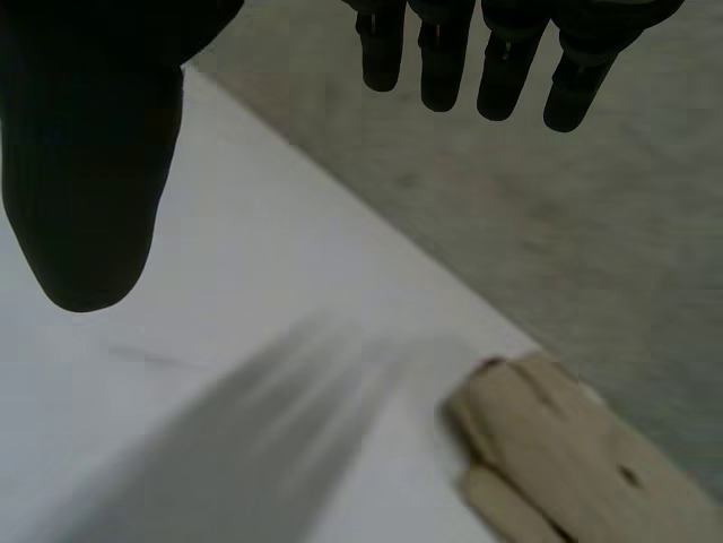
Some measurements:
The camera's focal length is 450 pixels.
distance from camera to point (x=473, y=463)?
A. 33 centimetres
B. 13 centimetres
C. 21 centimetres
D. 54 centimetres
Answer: A. 33 centimetres
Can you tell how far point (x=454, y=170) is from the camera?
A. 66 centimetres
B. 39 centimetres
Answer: A. 66 centimetres
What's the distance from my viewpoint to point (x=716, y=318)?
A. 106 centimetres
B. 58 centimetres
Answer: B. 58 centimetres
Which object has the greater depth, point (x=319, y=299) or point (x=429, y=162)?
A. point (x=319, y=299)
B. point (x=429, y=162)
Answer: B. point (x=429, y=162)
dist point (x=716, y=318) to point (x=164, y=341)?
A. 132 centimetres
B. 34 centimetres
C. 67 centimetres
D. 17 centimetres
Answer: C. 67 centimetres
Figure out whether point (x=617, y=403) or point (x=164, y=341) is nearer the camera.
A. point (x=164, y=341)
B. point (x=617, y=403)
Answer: A. point (x=164, y=341)
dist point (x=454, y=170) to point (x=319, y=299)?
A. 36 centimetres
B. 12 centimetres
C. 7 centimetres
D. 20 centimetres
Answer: A. 36 centimetres
